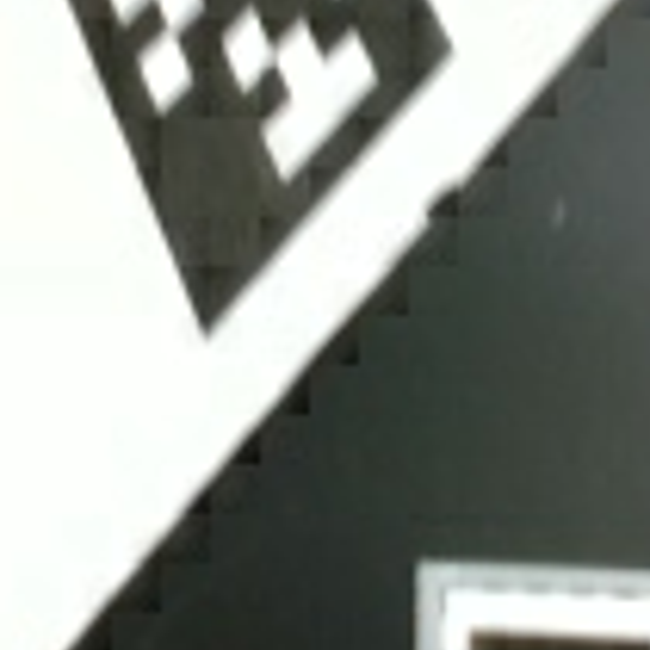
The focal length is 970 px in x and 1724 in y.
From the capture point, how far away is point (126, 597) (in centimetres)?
14.1

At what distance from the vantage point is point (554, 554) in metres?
0.14

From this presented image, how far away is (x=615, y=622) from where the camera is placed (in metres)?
0.10

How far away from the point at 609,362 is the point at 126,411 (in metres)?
0.07

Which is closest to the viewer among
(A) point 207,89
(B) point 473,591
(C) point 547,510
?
(B) point 473,591

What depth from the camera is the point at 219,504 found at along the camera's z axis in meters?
0.14

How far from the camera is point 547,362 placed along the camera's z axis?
143mm

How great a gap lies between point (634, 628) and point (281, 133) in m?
0.08

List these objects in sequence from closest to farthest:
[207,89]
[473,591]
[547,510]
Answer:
[473,591] < [547,510] < [207,89]

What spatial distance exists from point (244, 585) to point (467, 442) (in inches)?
1.33

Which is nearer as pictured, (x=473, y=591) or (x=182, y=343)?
(x=473, y=591)

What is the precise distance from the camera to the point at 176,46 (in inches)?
6.47

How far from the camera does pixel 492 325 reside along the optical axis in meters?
0.15

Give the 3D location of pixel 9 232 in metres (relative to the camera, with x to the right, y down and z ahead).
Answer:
(-0.049, -0.008, 0.159)

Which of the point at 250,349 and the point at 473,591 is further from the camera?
the point at 250,349

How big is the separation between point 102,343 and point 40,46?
0.03 m

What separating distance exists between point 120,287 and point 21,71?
0.03 meters

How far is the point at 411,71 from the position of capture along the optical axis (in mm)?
158

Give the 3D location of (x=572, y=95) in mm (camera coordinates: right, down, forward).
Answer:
(40, -21, 154)

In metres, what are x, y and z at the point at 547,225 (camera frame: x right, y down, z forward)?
(0.034, -0.009, 0.149)

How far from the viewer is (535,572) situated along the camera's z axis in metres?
0.10

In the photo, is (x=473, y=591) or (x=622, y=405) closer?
(x=473, y=591)

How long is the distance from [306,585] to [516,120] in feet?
0.17
